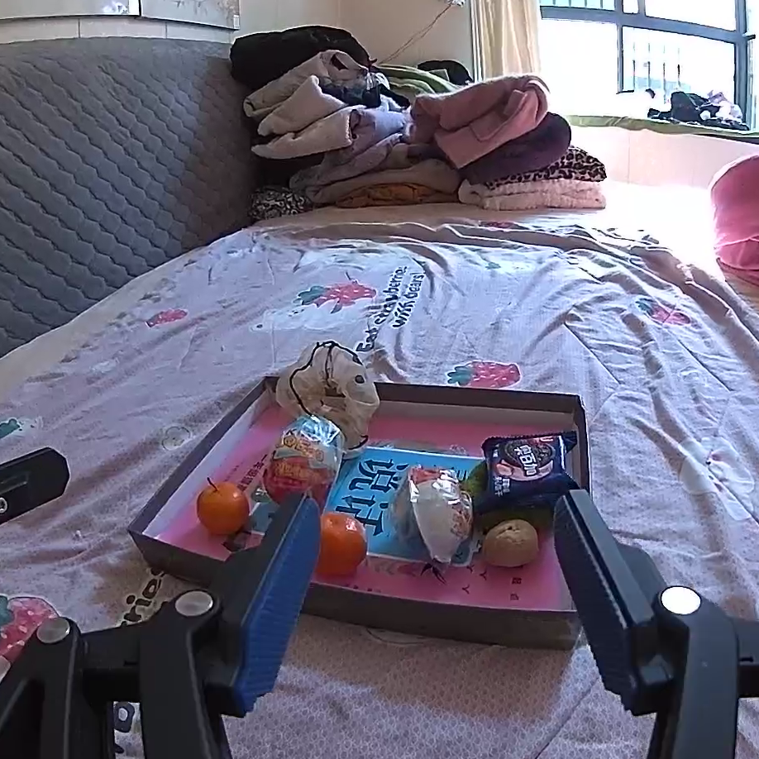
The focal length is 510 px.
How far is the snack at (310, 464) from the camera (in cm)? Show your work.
Physical span ≈ 5.0 cm
Opposite edges: (273, 449), (337, 475)
Span in pixels = √((337 - 273)² + (475 - 449)²) = 69 px
Distance from the camera = focal length × physical span / span in pixels = 510 × 5.0 / 69 = 37.0 cm
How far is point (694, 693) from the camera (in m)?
0.054
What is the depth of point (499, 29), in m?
2.165
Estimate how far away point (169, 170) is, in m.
1.040
